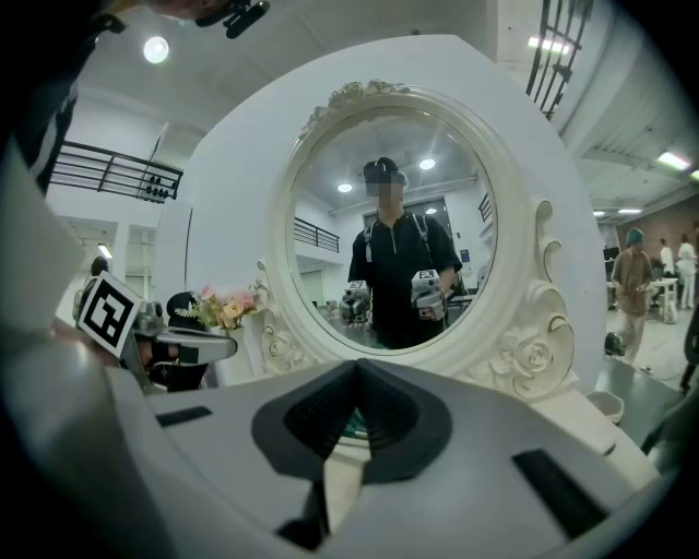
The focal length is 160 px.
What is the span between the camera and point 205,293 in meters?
0.329

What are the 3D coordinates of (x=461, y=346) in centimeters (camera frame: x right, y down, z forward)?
(16.0, 10.1, 20.9)

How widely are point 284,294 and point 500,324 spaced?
41.0 centimetres

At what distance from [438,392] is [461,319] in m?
0.229

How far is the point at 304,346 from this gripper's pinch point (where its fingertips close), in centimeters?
25.9

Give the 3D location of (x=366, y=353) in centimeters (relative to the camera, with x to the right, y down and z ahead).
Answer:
(2.5, 14.3, 29.9)

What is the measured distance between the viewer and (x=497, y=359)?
187 millimetres

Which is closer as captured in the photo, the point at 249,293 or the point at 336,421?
the point at 336,421

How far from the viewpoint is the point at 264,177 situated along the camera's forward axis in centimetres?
44.5

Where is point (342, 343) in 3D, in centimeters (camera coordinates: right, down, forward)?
(-2.3, 13.3, 32.3)

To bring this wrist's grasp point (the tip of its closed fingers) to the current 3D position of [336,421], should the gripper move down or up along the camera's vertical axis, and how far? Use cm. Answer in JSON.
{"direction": "down", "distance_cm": 3.1}

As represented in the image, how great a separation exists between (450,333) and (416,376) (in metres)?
0.204

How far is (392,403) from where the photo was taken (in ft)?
0.223

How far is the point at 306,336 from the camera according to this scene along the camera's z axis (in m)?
0.324

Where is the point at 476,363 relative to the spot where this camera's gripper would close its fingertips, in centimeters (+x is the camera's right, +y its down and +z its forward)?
(19.2, 7.5, 9.1)

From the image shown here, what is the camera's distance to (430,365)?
222mm

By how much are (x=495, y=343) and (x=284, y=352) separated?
1.366 ft

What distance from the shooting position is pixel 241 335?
0.410 metres

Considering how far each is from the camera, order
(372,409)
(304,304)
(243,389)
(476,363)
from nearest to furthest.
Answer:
(243,389) → (372,409) → (476,363) → (304,304)

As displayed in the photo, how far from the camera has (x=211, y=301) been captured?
0.325 m

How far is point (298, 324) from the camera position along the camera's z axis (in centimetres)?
33.4

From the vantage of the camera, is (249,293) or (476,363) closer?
(476,363)

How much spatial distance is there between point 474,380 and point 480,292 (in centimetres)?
14.3

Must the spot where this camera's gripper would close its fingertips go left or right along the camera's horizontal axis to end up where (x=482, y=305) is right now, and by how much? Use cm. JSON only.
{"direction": "right", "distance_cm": 20.5}

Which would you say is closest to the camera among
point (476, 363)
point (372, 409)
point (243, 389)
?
point (243, 389)

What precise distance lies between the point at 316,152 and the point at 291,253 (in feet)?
0.966

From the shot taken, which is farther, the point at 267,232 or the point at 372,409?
the point at 267,232
